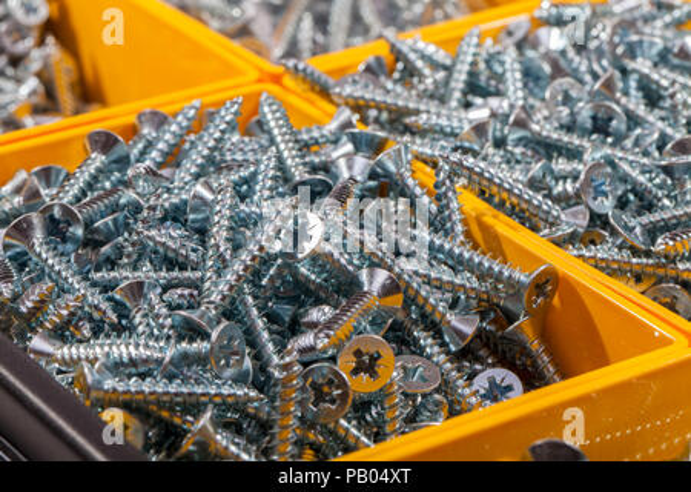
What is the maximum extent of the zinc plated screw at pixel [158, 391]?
1.1 in.
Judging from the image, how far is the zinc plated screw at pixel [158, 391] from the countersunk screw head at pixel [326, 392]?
1.0 in.
